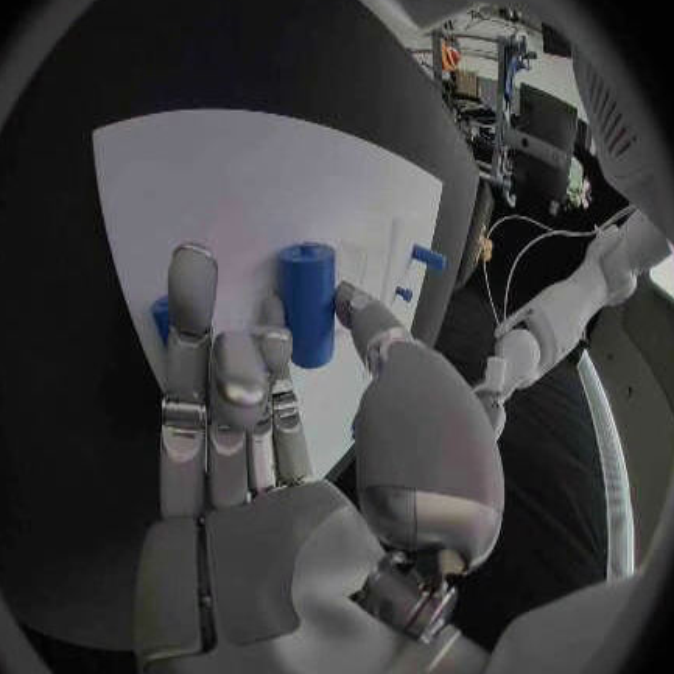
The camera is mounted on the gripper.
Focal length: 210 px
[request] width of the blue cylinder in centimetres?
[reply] My estimate is 3 centimetres.
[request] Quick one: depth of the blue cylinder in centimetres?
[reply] Looks like 11 centimetres.
